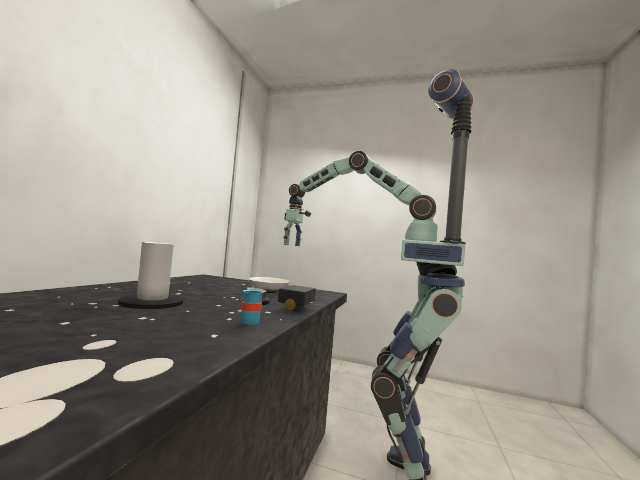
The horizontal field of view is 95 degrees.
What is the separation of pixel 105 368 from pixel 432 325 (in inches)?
38.13

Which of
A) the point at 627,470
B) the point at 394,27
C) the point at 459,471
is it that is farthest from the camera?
the point at 394,27

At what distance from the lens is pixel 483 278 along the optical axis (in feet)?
7.366

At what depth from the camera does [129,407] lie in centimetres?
38.9

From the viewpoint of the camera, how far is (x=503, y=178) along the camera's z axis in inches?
88.12

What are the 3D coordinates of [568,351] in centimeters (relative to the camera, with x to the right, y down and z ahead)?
(174.2, 78.2, 206.8)

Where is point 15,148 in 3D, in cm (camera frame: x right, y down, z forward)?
(-114.4, -34.4, 110.8)

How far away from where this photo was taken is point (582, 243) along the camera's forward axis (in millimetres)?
2075

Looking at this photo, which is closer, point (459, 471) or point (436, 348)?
point (436, 348)

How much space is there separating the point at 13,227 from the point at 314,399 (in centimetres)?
136.2

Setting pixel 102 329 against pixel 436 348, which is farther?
pixel 436 348

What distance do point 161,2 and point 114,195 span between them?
3.726ft

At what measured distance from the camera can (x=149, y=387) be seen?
44.3 centimetres

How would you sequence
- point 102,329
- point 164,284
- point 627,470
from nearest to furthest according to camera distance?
point 102,329 → point 164,284 → point 627,470

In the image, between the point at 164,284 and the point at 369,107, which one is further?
the point at 369,107

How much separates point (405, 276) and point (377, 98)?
1.542 metres

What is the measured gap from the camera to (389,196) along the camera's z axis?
2.480 metres

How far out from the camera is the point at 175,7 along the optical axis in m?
1.755

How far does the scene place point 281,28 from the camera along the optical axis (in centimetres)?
203.4

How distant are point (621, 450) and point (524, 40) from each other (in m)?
2.497

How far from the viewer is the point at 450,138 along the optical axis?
2.362 meters

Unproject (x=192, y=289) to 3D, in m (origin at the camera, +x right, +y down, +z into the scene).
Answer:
(-0.555, 0.215, 1.283)

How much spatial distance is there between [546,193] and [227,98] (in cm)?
249.2
